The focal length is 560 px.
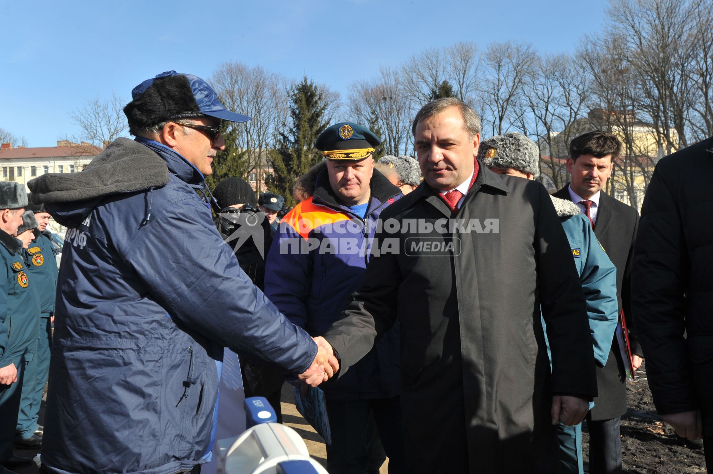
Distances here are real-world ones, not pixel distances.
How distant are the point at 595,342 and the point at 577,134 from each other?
39.2 metres

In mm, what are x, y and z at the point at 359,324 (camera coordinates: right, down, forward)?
(14, 427, 2740)

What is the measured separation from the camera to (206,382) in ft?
6.81

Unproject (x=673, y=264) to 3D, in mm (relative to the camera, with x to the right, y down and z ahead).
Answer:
(1221, 106, 2164)

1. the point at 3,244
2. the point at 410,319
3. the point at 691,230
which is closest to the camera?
the point at 691,230

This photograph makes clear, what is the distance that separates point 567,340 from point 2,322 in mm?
3909

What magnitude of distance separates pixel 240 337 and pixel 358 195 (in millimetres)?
1534

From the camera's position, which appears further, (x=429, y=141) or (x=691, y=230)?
(x=429, y=141)

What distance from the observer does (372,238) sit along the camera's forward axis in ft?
10.8

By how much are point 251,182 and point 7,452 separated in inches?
1425

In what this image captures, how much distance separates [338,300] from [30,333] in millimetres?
3519

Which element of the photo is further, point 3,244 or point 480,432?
point 3,244

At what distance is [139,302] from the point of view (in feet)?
6.41

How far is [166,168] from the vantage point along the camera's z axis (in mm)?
2053

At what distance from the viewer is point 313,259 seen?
10.8 feet

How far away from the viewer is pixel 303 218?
11.0ft

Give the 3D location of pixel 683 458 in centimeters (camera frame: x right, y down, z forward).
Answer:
(240, 163, 414)

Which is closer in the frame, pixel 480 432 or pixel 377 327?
pixel 480 432

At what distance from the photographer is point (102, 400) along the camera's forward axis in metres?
1.89

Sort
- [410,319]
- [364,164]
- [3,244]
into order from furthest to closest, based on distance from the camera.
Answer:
[3,244], [364,164], [410,319]

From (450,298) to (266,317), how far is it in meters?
0.77

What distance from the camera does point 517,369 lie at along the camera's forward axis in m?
2.32

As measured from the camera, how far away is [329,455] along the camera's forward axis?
3100mm
